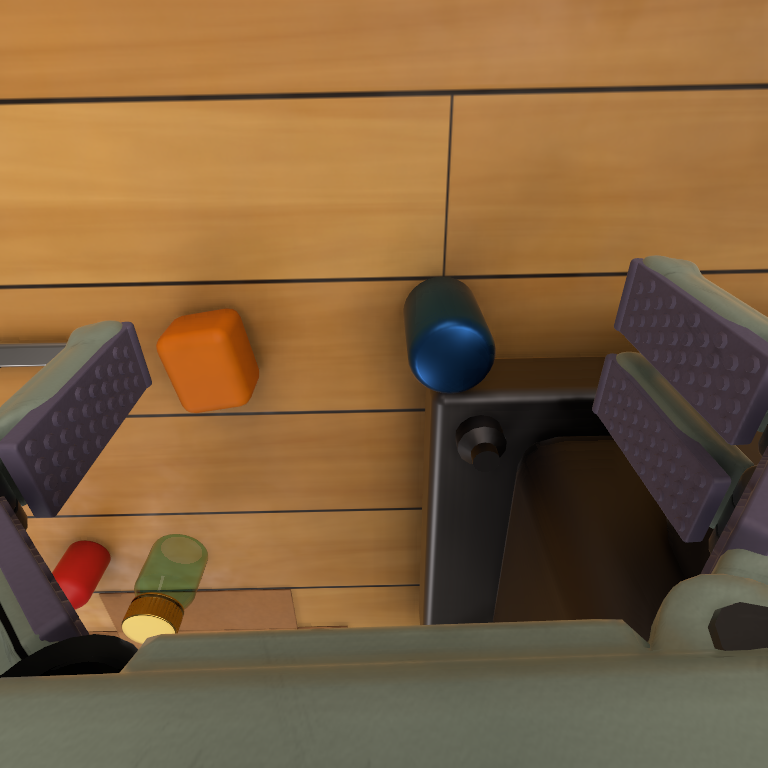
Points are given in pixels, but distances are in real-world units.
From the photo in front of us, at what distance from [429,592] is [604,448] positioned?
0.194 m

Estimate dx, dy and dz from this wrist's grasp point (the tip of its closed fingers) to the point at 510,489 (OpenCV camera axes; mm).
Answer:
(88, 82, 210)

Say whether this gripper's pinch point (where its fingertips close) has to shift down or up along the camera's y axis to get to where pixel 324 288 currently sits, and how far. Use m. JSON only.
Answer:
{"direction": "up", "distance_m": 0.050}

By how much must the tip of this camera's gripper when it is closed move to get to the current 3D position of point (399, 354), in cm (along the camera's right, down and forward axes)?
(1.2, -1.0, 21.1)

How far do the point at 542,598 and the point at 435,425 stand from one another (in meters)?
0.113

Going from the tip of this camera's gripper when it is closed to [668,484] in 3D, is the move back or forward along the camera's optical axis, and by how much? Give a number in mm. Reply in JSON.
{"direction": "back", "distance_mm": 23}

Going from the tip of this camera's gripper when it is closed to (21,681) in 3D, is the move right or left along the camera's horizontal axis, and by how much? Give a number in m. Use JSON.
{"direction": "left", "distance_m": 0.025}

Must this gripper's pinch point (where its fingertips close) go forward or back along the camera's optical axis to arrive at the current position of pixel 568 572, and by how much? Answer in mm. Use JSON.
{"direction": "forward", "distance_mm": 99}

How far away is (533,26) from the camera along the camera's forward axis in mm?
246

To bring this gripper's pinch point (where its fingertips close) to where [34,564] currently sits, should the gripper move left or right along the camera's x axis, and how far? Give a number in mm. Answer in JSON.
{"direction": "left", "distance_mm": 43}

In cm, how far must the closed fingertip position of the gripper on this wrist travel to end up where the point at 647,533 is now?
18.0

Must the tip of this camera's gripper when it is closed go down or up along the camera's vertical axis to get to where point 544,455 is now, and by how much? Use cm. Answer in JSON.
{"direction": "down", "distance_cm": 5.1}

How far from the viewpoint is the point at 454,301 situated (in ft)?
0.910

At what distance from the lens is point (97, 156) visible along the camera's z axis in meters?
0.274

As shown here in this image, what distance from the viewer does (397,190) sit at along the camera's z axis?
0.935ft

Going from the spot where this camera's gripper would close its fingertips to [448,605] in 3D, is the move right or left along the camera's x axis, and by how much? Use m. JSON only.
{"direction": "right", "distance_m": 0.054}

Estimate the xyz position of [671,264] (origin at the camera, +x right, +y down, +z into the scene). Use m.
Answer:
(0.063, -0.026, 0.110)

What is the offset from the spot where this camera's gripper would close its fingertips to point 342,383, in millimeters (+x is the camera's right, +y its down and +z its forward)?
(-28, 10, 222)

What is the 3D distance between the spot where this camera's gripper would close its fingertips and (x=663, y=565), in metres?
0.175

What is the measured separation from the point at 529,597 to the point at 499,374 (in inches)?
5.18
